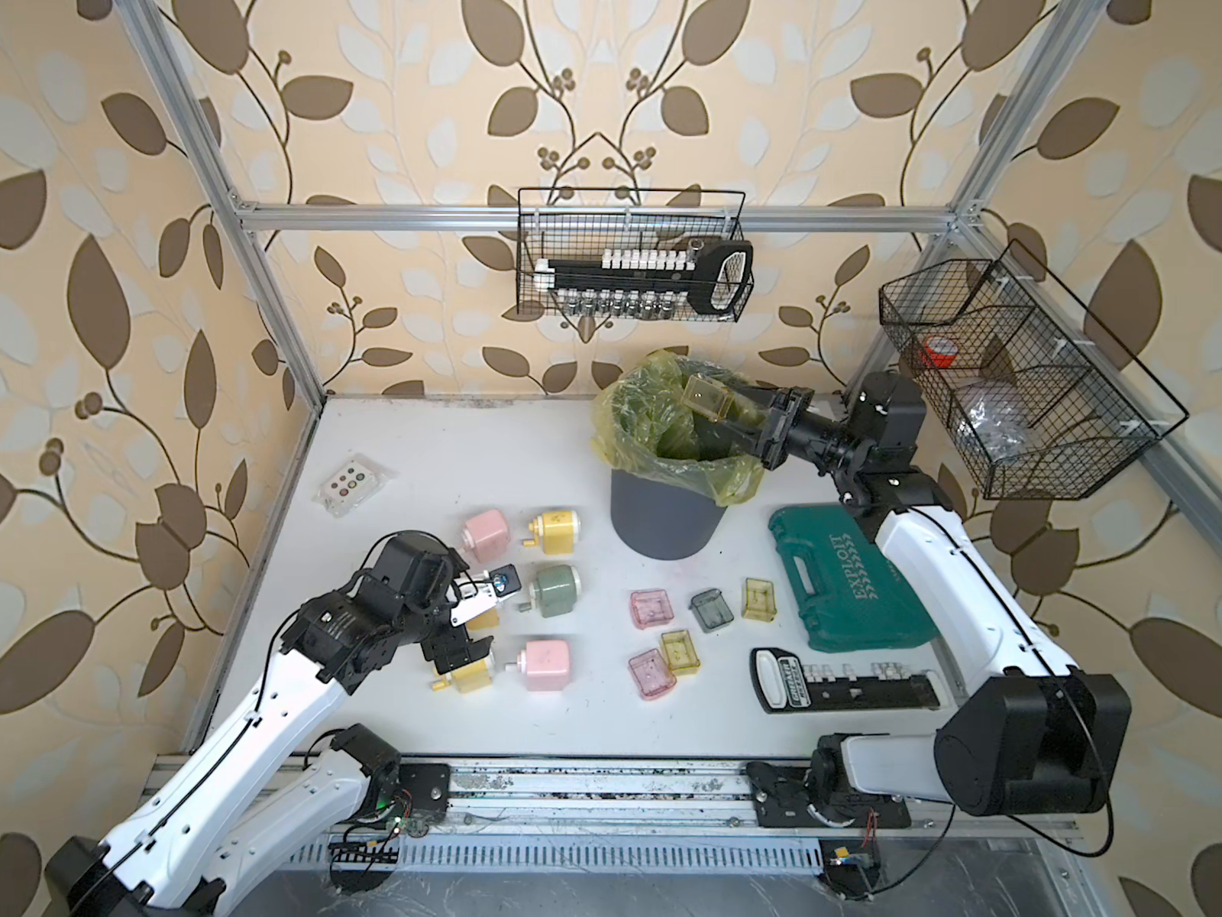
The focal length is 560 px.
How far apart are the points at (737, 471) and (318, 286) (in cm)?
81.6
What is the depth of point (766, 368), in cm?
119.5
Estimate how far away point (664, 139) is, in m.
0.85
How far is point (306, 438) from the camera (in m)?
1.22
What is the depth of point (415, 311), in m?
1.09
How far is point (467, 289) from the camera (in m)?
1.05
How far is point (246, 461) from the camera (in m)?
1.01
